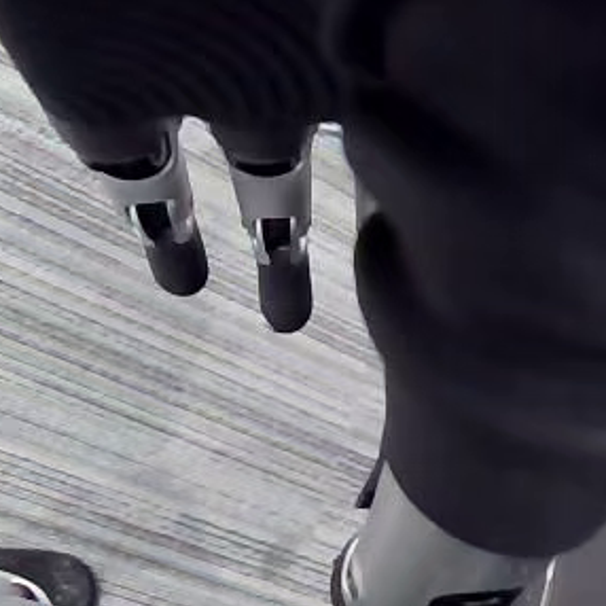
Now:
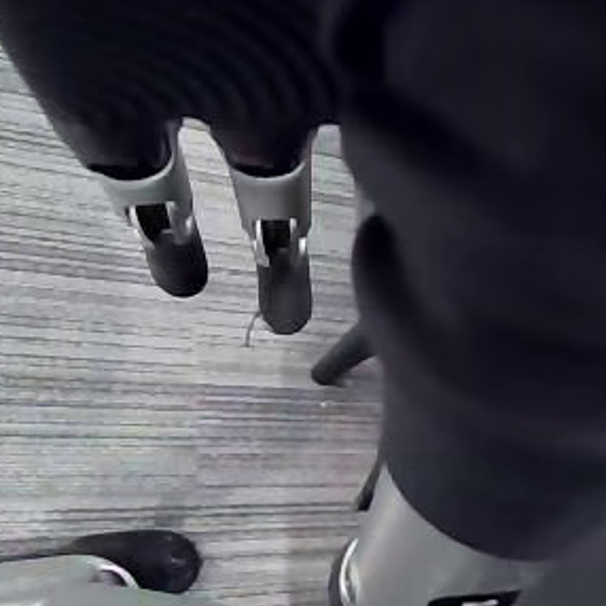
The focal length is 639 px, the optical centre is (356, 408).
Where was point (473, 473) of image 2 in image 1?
on the gripper
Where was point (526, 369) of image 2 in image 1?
on the gripper
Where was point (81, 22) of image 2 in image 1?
on the gripper
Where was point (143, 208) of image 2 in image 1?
on the gripper
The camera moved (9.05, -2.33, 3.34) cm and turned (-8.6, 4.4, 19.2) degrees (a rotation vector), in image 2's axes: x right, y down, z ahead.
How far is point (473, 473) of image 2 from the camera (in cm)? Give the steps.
Same point in image 1: it moves with the camera, so can't triangulate
Depth ≈ 7.7 cm
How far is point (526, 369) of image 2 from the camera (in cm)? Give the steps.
Same point in image 1: it moves with the camera, so can't triangulate
Depth ≈ 6.3 cm
